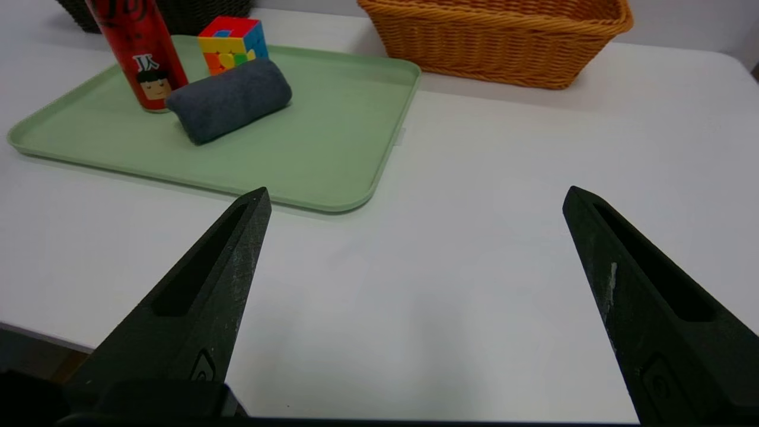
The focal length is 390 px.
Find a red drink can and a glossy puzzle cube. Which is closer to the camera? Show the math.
Red drink can: pixel (130, 19), depth ≈ 35.3 cm
Glossy puzzle cube: pixel (233, 43), depth ≈ 42.7 cm
Comparison: 35.3 < 42.7
Closer: red drink can
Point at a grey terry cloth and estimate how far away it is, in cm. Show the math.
Location: (220, 102)
Edges: (180, 121), (282, 75)
Apparent size = √((282 − 180)² + (121 − 75)²) = 112 px
True size ≈ 11.2 cm
Depth = focal length × true size / apparent size = 390 × 11.2 / 112 = 39.0 cm
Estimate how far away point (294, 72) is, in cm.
48.3
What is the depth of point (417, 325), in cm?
25.0
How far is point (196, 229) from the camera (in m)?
0.309
